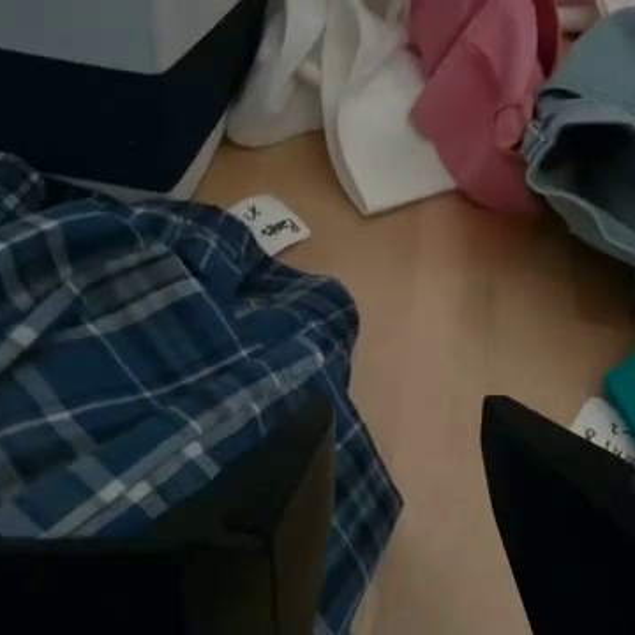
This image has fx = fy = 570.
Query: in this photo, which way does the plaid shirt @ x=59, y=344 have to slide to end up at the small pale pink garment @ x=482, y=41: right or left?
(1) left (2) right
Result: (2) right
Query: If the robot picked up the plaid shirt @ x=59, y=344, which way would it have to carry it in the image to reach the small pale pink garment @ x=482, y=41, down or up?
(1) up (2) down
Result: (1) up
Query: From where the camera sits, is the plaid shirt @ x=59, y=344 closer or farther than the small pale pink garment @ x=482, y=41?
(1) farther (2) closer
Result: (2) closer
